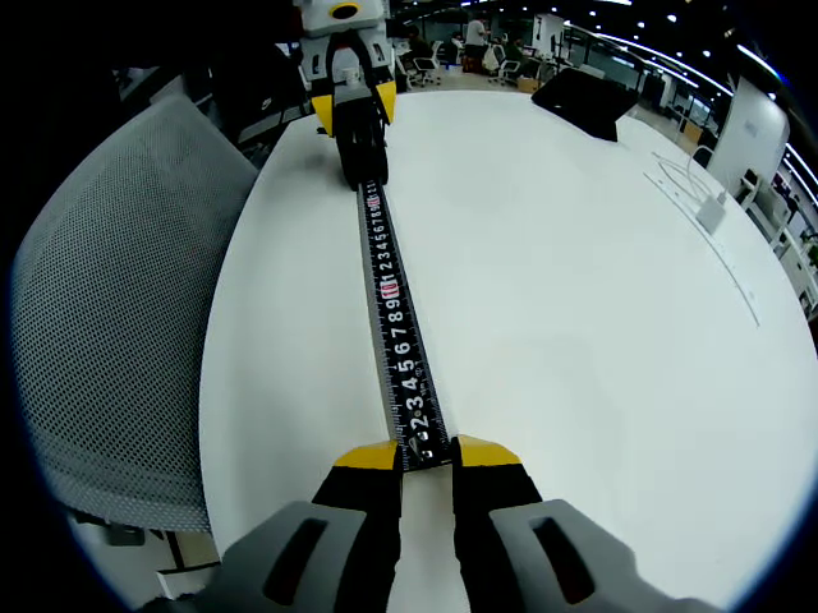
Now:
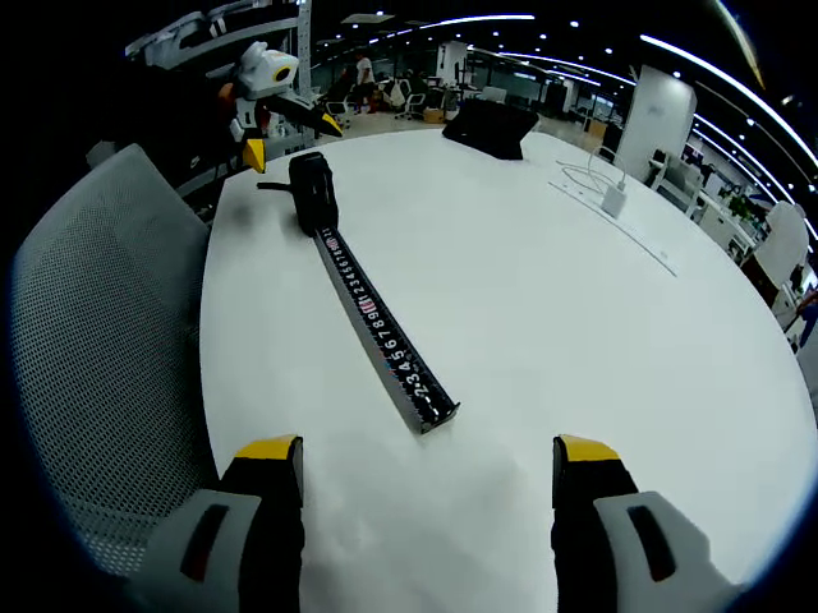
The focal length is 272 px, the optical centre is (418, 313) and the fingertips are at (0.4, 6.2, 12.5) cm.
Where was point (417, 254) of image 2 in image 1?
[473, 230]
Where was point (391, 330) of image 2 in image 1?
[408, 329]
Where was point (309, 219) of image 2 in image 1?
[354, 171]
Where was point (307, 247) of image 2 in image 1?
[347, 203]
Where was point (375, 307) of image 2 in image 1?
[398, 292]
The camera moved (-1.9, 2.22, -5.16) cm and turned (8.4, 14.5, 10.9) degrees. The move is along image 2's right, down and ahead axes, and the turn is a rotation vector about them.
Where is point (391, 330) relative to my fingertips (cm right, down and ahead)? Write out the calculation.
Same point in image 1: (408, 329)
Lens distortion: small
With the camera's turn undone = (408, 329) rotated by (-8.4, -14.5, -10.9) degrees = (344, 380)
Parallax in y = 380 - 330 = 50 px
Pixels from centre = 380 - 313 = 67 px
Depth = (focal length * move down - pixels from centre * move ahead) / parallax = (272 * 2.22 - 67 * (-5.16)) / 50 = (603.84 - (-345.72)) / 50 = 949.56 / 50 = 19.0 cm
Right of the camera = (x - centre x) * depth / focal length = (391 - 418) * 19.0 / 272 = -1.9 cm
Down from the camera = (y - centre y) * depth / focal length = (330 - 313) * 19.0 / 272 = 1.2 cm
From the fingertips = (right, down, depth) - fingertips = (-1.9, 1.2, 19.0) - (0.4, 6.2, 12.5) = (-2.3, -5.0, 6.5) cm
Between the fingers? no
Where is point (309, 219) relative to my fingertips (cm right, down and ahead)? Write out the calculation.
Same point in image 1: (354, 171)
Lens distortion: noticeable, but triangulation still works here
With the camera's turn undone = (354, 171) rotated by (-8.4, -14.5, -10.9) degrees = (258, 228)
Parallax in x = 258 - 309 = -51 px
Pixels from centre = 258 - 418 = -160 px
Depth = (focal length * move right - pixels from centre * move ahead) / parallax = (272 * (-1.9) - (-160) * (-5.16)) / (-51) = (-516.8 - 825.6) / (-51) = -1342.4 / (-51) = 26.3 cm
Right of the camera ~ -11.7 cm
Down from the camera ~ -10.2 cm
From the fingertips = (right, down, depth) - fingertips = (-11.7, -10.2, 26.3) - (0.4, 6.2, 12.5) = (-12.1, -16.4, 13.8) cm
Between the fingers? no
